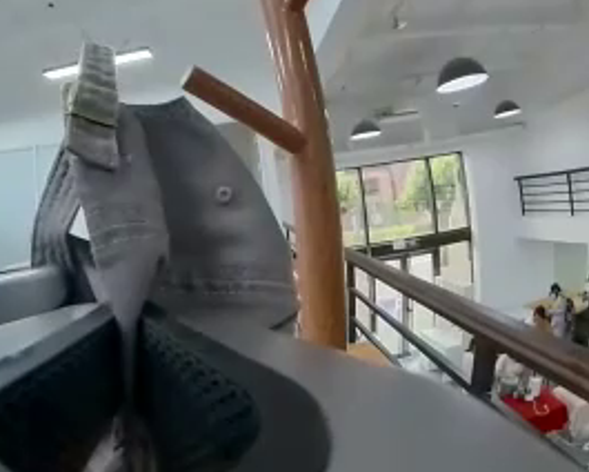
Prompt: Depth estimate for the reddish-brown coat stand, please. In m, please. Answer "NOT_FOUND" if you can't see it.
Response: 0.23 metres

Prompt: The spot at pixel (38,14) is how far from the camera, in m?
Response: 2.34 metres

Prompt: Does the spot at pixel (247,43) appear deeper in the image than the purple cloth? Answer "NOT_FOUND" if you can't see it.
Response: NOT_FOUND

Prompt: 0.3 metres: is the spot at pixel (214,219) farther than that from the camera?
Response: Nope

